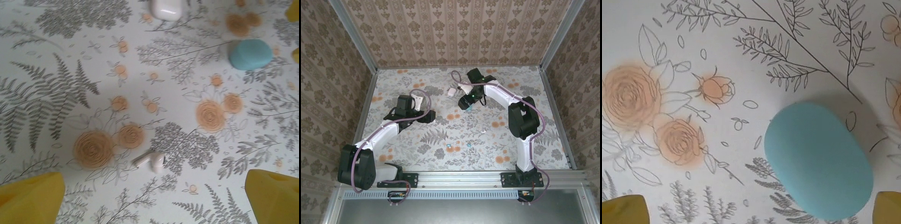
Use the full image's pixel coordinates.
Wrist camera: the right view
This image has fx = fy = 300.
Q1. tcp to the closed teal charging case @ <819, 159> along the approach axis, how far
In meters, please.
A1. 0.04 meters

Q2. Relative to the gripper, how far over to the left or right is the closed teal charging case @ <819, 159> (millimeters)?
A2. right: 28 millimeters

